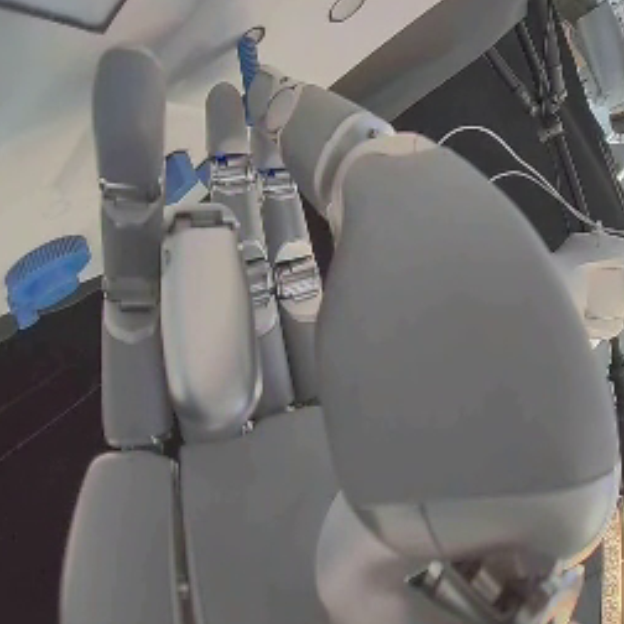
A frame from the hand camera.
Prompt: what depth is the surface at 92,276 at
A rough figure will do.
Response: 0.30 metres

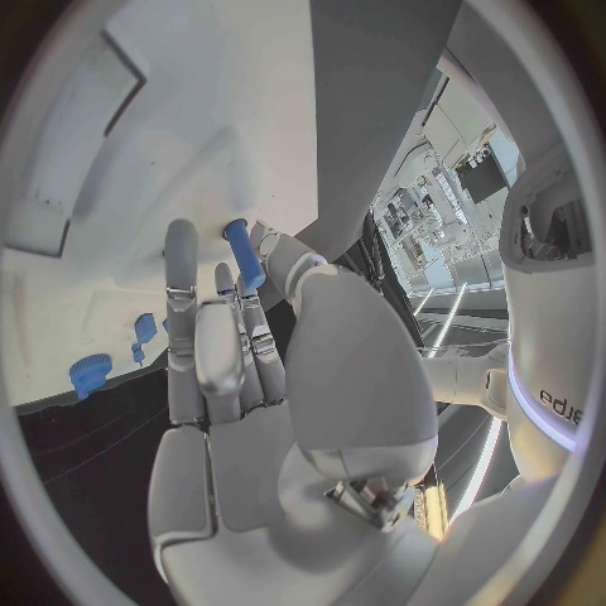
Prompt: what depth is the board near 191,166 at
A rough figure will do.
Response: 0.07 metres

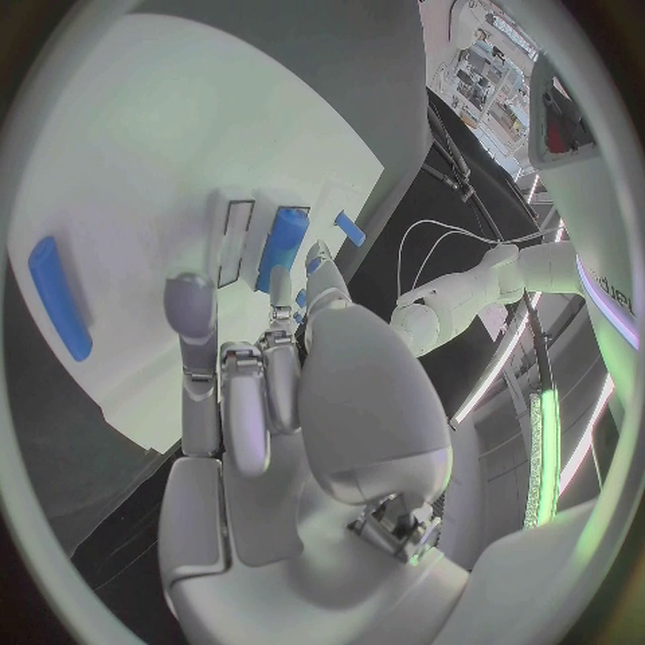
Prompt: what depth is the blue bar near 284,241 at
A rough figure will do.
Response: 0.12 metres

